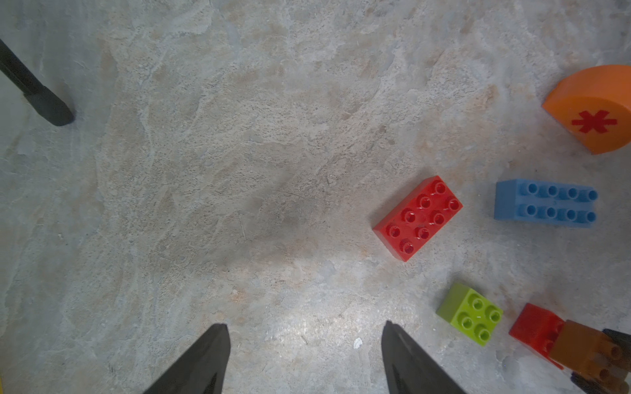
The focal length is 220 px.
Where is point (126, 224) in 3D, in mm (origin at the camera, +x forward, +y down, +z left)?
(184, 13, 151)

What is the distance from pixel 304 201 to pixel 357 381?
0.486 feet

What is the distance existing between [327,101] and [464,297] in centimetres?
18.7

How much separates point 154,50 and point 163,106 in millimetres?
47

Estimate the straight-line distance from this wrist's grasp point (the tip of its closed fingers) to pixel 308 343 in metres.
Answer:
0.105

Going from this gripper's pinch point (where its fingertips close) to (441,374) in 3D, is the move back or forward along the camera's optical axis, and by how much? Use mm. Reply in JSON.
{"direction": "back", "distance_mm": 32}

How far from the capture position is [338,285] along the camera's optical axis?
0.186m

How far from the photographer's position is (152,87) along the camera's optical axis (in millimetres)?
188

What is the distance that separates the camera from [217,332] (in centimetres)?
8.5

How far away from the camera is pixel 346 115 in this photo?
19.1cm

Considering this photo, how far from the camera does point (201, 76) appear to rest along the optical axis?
189 mm

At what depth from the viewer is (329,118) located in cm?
19.0

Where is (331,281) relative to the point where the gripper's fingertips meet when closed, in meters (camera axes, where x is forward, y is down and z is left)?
(0.091, 0.008, -0.020)

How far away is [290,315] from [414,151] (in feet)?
0.554

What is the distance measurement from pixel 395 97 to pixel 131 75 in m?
0.227

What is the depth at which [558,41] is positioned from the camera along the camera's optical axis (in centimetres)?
19.5

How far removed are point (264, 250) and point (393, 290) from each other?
0.114 meters

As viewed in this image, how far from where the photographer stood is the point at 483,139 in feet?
0.631

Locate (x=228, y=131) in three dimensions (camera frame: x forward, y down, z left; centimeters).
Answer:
(18.8, -6.1, 6.7)

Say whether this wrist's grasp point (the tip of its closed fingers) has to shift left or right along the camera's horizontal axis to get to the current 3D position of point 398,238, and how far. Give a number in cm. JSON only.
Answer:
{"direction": "right", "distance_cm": 7.2}

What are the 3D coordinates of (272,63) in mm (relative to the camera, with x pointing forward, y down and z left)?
(190, -116, 30)

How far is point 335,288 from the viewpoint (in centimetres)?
18.6
